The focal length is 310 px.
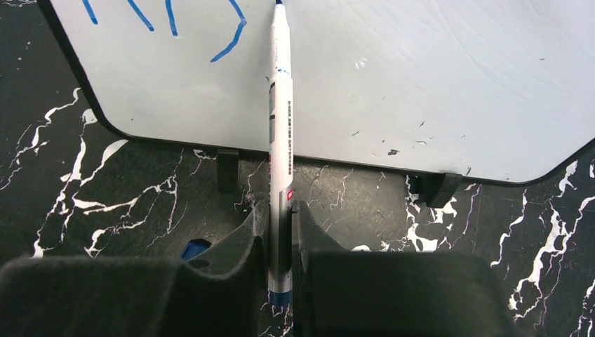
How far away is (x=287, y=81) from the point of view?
0.123 meters

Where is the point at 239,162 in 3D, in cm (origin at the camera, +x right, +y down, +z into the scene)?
(-4.3, -0.7, 22.2)

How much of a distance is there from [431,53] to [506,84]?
0.047 m

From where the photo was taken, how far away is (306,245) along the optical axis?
0.089m

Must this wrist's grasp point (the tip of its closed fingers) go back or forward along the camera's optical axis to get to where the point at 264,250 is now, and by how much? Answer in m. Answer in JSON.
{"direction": "back", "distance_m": 0.043}

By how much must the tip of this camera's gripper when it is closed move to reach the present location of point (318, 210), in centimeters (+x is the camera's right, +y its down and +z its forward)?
(2.3, 1.1, 7.9)

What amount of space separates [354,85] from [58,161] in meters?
0.204

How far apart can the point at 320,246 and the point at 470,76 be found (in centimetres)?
12.0

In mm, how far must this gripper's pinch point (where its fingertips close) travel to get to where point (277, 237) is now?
24

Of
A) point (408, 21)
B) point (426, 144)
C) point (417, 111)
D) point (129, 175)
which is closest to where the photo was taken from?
point (408, 21)

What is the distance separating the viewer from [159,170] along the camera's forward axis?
21.5 cm

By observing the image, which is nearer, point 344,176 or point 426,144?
point 426,144

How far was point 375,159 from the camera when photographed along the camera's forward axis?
20.3 cm

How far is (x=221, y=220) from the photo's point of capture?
0.219 metres

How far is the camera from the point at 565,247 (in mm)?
251

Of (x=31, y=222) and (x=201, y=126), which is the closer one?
(x=201, y=126)

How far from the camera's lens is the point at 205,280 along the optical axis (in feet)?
0.139

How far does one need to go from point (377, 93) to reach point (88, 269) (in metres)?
0.151

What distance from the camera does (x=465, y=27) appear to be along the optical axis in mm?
128

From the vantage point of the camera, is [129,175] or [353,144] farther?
[129,175]

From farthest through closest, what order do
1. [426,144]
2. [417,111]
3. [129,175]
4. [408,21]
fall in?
[129,175] → [426,144] → [417,111] → [408,21]

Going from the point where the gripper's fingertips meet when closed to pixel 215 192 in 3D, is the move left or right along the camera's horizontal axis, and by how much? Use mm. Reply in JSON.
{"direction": "left", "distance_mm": 52}

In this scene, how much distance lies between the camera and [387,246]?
23.3 centimetres

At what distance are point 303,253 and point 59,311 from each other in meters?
0.057

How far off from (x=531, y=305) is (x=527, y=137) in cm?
15.5

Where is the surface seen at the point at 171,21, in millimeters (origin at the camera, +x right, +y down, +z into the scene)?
(-55, -65, 131)

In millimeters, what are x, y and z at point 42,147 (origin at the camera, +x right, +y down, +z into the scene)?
(-176, -17, 207)
